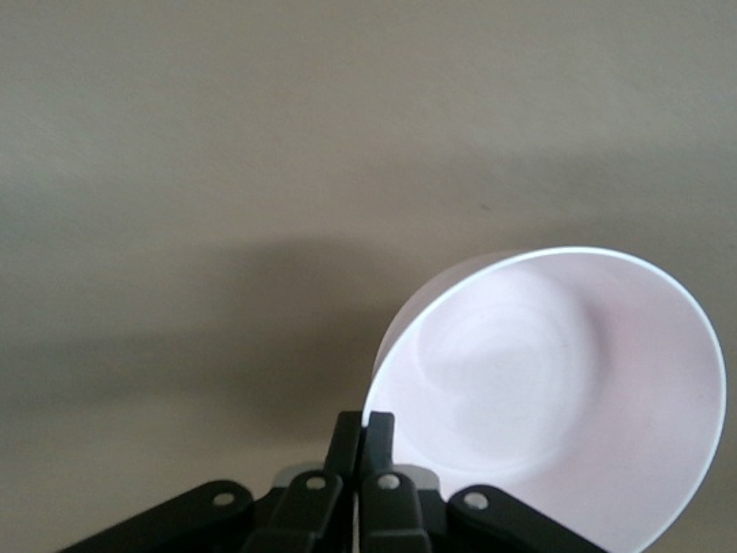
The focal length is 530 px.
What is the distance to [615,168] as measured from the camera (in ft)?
1.00

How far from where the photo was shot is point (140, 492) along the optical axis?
0.992 feet

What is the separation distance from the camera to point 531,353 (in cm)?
21.8

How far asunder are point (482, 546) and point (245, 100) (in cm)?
23.6

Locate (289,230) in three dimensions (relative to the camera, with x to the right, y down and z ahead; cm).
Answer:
(-4.2, -2.5, 28.6)

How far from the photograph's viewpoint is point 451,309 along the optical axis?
0.21 m

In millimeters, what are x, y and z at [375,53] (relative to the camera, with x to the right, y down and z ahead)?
(4, -117, 275)

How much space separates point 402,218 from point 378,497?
19.7cm

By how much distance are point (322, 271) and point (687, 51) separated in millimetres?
252

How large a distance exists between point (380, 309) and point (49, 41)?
0.689 ft

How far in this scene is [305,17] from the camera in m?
0.27

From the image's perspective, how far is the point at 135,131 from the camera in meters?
0.27

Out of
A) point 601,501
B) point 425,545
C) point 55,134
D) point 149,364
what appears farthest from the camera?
point 149,364

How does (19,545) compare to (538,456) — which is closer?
(538,456)

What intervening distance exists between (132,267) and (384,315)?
0.446ft

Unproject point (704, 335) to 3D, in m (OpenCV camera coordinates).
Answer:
(0.110, 0.019, 0.166)

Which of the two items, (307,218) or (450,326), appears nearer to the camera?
(450,326)

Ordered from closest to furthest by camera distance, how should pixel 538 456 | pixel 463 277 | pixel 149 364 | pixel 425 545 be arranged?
pixel 425 545 → pixel 463 277 → pixel 538 456 → pixel 149 364

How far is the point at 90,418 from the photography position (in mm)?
291

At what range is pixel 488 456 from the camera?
221 millimetres

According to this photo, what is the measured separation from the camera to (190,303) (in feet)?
0.94

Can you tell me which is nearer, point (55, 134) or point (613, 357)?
point (613, 357)

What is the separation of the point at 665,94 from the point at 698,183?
5.9 cm
